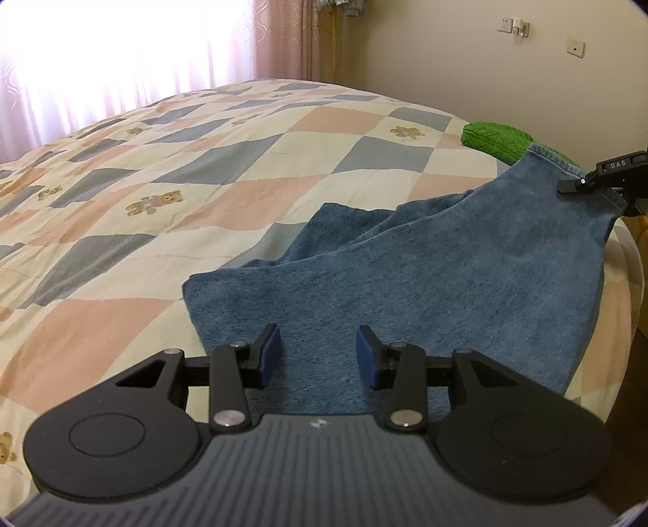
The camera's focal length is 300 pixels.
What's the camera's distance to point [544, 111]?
998 millimetres.

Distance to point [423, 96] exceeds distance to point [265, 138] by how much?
1052 millimetres.

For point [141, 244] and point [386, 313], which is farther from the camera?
Point [141, 244].

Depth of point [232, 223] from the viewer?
320 millimetres.

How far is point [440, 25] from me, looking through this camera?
1195 millimetres.

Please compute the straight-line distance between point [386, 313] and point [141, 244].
265 millimetres.

